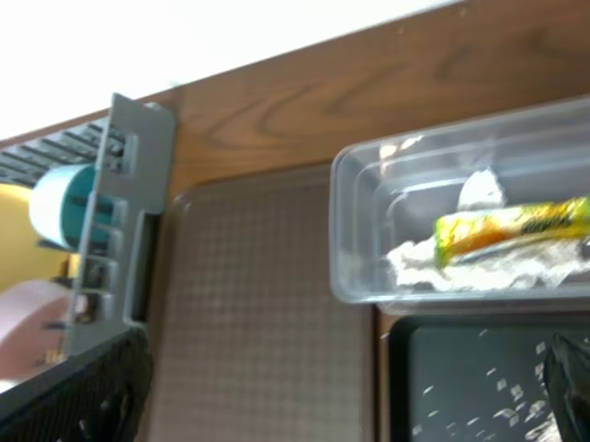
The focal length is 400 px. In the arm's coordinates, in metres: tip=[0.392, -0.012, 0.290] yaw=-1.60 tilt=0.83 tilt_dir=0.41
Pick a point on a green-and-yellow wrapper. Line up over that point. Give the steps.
Green-and-yellow wrapper: at (467, 231)
Where the gripper would land: (483, 350)
Gap right in the picture ≈ 0.000 m
Gap up in the picture ≈ 0.099 m
Picture right, in the arm's axes = (cos(yaw), sin(yaw)) = (cos(-1.60), sin(-1.60)) = (-0.029, -1.000)
Picture up, in the arm's axes = (-sin(yaw), cos(yaw)) = (1.000, -0.029)
Move = gap right × picture right + gap up × picture up = 0.000 × (-0.029, -1.000) + 0.099 × (1.000, -0.029) = (0.099, -0.003) m
Goal = tip + move = (0.392, -0.012) + (0.099, -0.003) = (0.491, -0.015) m
Length of the move = √(0.099² + (-0.003)²) = 0.099 m
Lined up before moving (within 0.02 m)? 0.099 ≥ 0.02, so no
